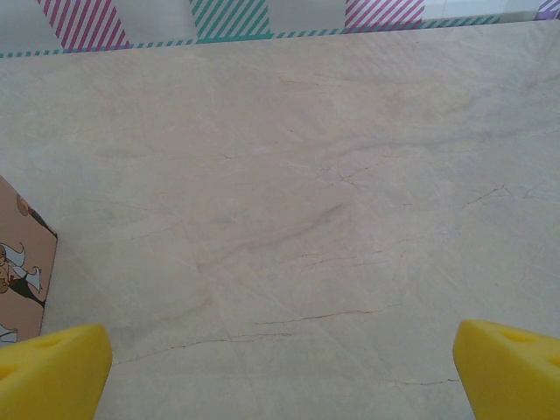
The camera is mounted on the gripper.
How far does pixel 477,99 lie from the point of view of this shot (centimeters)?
27.5 cm
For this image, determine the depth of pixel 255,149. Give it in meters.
0.257 m
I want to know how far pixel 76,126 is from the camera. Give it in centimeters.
29.7 cm
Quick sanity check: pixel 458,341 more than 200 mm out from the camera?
no
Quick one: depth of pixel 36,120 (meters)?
0.309 m
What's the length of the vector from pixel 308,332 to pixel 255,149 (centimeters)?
14.3 cm
